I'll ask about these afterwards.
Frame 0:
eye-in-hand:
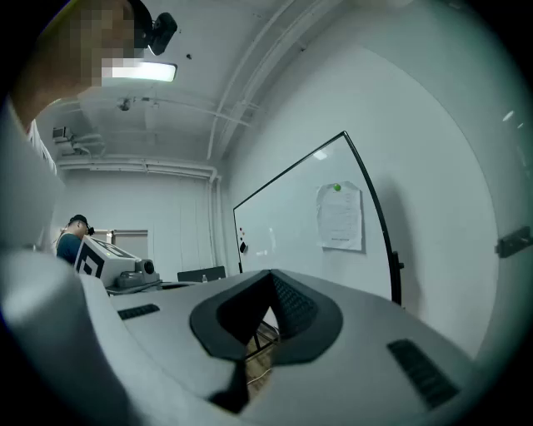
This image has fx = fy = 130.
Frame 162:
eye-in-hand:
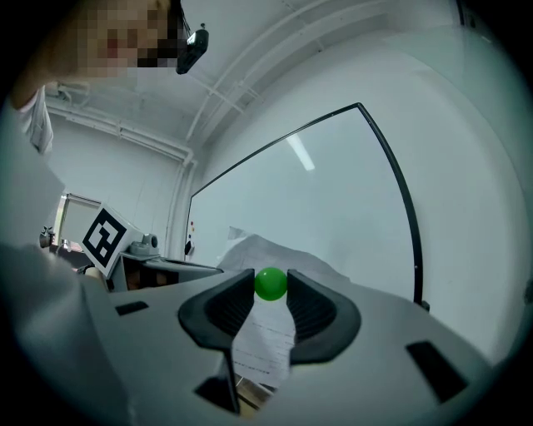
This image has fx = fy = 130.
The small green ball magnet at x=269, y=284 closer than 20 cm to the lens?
Yes.
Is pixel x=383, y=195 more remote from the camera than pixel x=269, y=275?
Yes.
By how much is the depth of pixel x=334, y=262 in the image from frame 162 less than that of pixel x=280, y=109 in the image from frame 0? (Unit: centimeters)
102 cm.
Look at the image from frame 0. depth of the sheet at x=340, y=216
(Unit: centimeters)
50 cm.
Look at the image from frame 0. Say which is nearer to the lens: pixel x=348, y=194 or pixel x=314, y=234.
Pixel x=348, y=194.
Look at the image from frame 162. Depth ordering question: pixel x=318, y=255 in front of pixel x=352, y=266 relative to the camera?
No.
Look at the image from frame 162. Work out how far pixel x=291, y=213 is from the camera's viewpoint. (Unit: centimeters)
35 cm.
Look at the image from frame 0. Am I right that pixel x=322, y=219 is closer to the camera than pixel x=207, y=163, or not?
Yes.
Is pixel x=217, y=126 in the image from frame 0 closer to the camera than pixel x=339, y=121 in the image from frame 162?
No.
